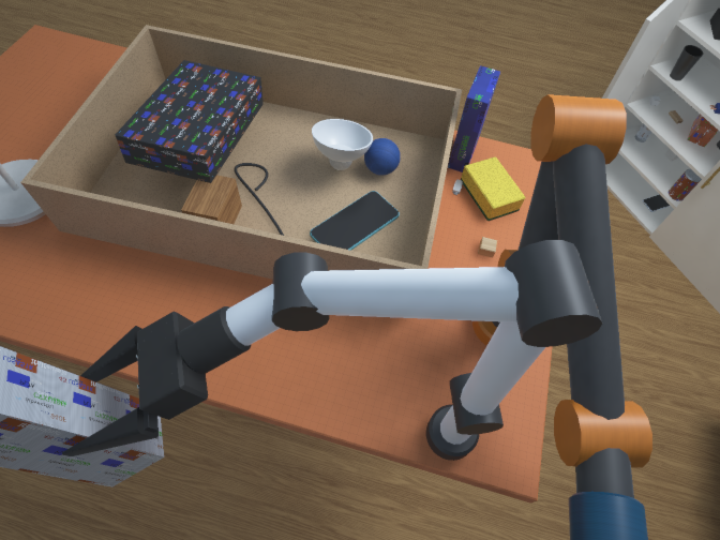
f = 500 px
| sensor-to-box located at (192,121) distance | 82 cm |
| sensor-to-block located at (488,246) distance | 84 cm |
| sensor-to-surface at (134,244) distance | 83 cm |
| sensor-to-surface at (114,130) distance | 91 cm |
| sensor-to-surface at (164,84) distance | 88 cm |
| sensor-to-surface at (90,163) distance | 87 cm |
